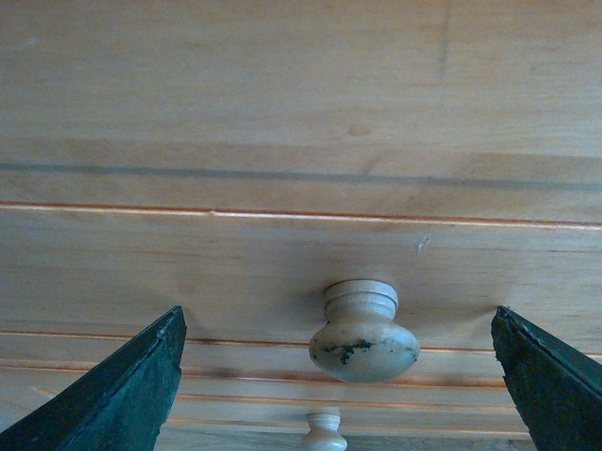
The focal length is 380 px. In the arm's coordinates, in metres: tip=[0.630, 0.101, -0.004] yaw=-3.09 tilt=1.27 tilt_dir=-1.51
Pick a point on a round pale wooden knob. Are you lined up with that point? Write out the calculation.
Round pale wooden knob: pixel (323, 437)
Going straight down, the gripper lands at: (331, 313)
Offset right in the image ≈ 0.002 m
Offset up in the image ≈ 0.004 m
Image right, in the arm's axes = (cos(yaw), sin(yaw)) = (cos(-3.09), sin(-3.09)) = (-0.999, -0.052)
Image up, in the arm's axes = (-sin(yaw), cos(yaw)) = (0.052, -0.999)
Move = offset right × image right + offset up × image up = 0.002 × (-0.999, -0.052) + 0.004 × (0.052, -0.999) = (-0.002, -0.004) m
Goal = tip + move = (0.630, 0.101) + (-0.002, -0.004) = (0.628, 0.097) m
Distance to move = √((-0.002)² + (-0.004)²) = 0.004 m
Lined up (within 0.02 m)? 0.004 < 0.02, so yes
